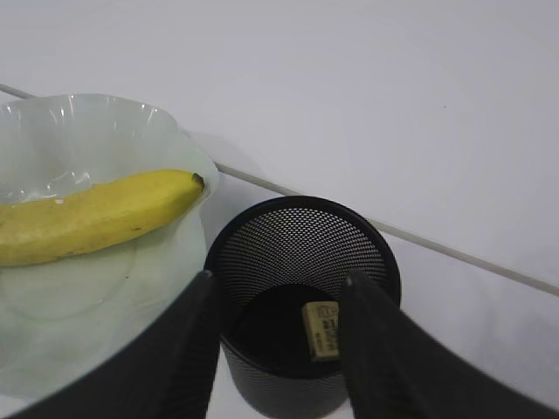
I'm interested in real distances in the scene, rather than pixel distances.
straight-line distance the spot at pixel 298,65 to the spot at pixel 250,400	0.321 meters
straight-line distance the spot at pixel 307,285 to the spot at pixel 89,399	0.227 meters
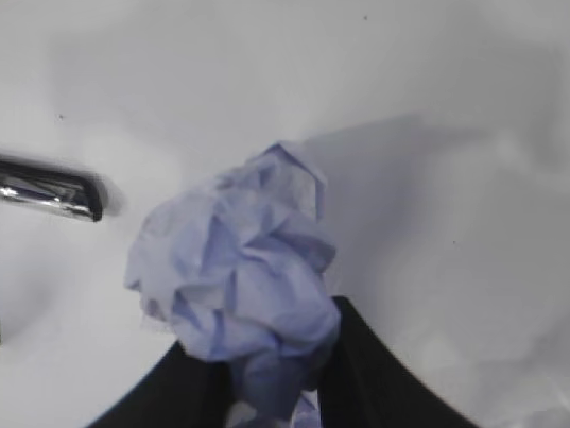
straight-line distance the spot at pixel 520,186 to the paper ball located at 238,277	0.113 meters
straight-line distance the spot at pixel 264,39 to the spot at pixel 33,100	0.077 meters
